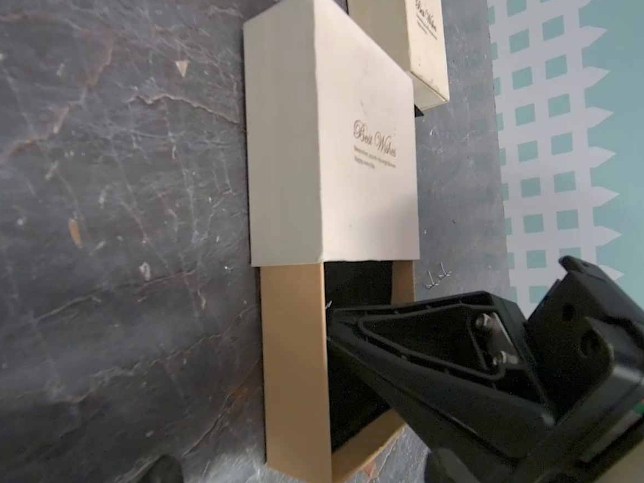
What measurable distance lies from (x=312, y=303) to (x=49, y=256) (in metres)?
0.082

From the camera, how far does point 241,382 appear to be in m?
0.135

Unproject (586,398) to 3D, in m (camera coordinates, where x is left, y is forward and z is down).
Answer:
(-0.080, 0.115, 0.045)

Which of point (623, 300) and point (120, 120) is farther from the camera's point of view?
point (623, 300)

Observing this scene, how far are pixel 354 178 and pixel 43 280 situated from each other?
0.361ft

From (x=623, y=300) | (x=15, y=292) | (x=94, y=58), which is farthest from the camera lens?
(x=623, y=300)

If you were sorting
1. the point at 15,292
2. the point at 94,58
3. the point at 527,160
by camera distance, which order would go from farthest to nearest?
the point at 527,160
the point at 94,58
the point at 15,292

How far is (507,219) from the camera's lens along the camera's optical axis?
70.9 centimetres

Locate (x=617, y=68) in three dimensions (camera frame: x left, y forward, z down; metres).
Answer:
(-0.459, 0.622, -0.250)

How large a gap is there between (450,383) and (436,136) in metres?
0.282

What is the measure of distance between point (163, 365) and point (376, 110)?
0.134 m

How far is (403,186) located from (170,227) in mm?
119

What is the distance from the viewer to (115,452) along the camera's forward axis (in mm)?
96

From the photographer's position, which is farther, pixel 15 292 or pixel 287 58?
pixel 287 58

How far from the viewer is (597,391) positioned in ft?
0.371

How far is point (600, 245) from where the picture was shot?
0.634 meters

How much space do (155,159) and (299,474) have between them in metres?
0.118

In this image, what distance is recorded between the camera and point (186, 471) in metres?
0.113

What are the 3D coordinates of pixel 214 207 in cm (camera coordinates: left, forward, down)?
(3.9, 13.4, -1.1)

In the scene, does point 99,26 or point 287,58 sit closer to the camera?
point 99,26

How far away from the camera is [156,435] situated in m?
0.106

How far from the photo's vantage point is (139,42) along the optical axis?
11.6 cm

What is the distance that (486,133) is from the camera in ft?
1.924
